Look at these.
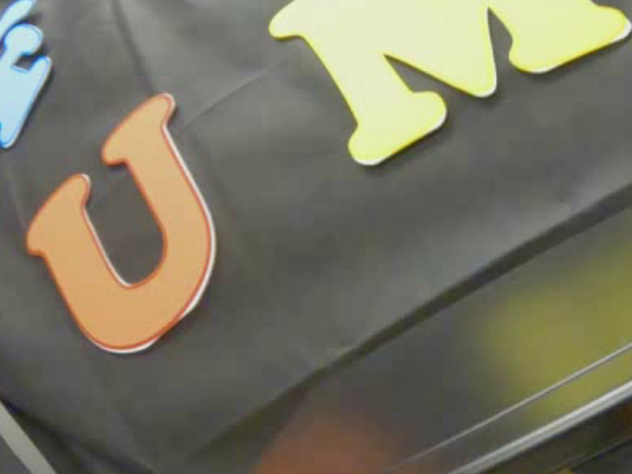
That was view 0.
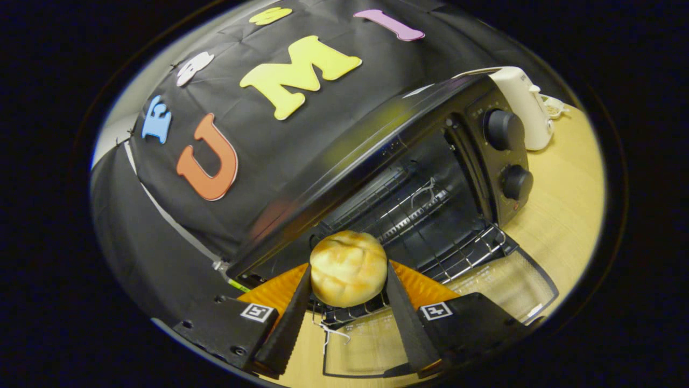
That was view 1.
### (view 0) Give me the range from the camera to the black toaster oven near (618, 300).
15.0 centimeters.

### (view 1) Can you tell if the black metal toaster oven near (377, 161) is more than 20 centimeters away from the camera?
No.

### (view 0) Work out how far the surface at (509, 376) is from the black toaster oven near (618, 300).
4.7 centimeters.

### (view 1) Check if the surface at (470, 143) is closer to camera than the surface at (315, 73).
Yes.

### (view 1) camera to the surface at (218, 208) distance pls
52.3 centimeters.

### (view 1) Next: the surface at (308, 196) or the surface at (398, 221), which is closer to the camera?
The surface at (308, 196).

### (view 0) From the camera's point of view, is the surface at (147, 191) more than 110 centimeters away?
No.

